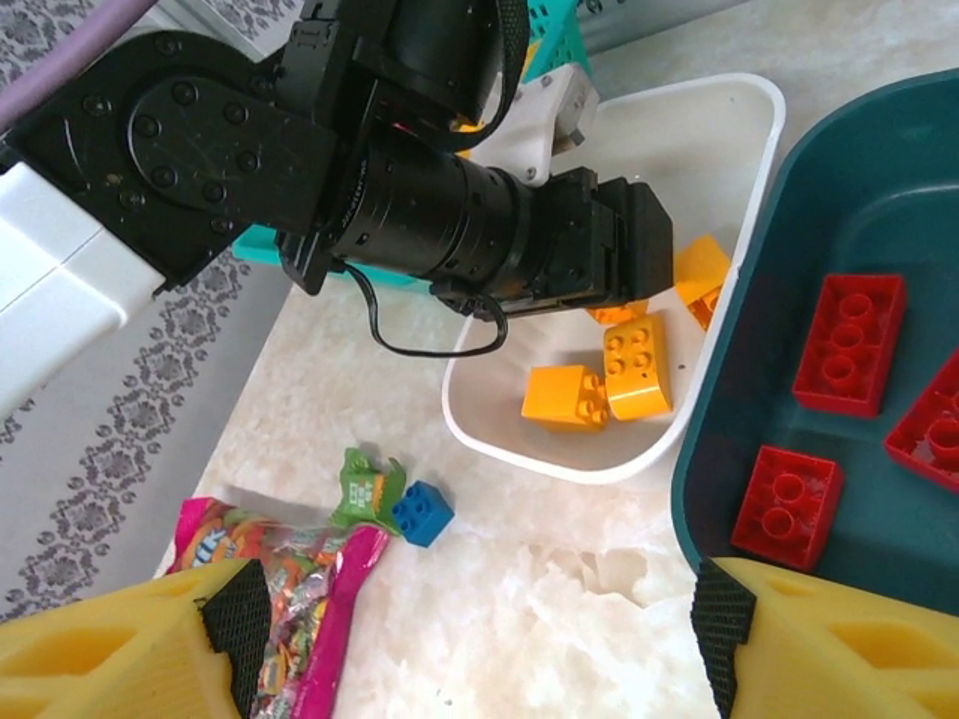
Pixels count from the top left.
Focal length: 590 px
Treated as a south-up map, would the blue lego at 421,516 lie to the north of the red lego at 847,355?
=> Yes.
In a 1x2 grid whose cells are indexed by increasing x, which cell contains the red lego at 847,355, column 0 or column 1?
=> Column 1.
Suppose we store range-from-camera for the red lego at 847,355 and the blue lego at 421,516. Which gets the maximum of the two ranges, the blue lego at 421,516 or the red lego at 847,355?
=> The blue lego.
